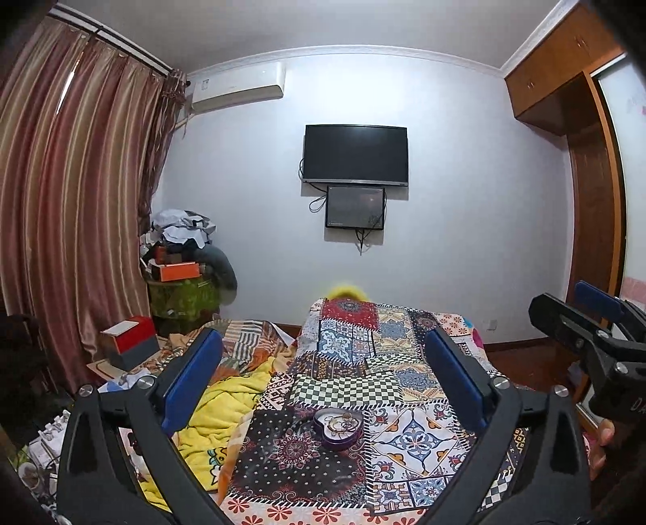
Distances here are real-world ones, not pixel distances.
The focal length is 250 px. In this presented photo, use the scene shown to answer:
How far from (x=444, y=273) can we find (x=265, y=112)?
73.26 inches

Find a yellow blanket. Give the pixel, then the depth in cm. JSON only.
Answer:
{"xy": [226, 408], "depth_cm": 49.5}

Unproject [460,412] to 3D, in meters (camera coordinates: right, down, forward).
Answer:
(0.055, 0.061, 0.075)

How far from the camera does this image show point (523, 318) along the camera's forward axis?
1626 millimetres

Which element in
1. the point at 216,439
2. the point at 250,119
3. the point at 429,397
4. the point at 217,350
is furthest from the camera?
the point at 250,119

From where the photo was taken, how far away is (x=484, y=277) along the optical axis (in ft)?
5.393

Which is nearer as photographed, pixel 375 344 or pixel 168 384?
pixel 168 384

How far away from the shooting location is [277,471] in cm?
31.5

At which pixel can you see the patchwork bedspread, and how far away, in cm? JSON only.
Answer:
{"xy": [355, 351], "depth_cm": 84.6}

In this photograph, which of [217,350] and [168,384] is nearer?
[168,384]

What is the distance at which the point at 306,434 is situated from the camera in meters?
0.407

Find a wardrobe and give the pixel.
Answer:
(589, 170)

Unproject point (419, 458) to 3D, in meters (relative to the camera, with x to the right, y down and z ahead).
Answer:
(0.175, 0.363, 0.320)

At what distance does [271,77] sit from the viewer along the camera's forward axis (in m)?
1.516

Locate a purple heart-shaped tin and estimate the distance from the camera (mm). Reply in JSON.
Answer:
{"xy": [338, 429], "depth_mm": 398}

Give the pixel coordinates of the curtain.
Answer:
[76,194]

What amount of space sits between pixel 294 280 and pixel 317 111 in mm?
1306

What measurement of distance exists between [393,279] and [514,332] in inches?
51.49

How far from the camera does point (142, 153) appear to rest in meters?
1.493

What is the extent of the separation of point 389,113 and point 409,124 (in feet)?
0.557

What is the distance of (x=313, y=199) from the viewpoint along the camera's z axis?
173.8cm

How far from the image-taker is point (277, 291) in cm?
186.6
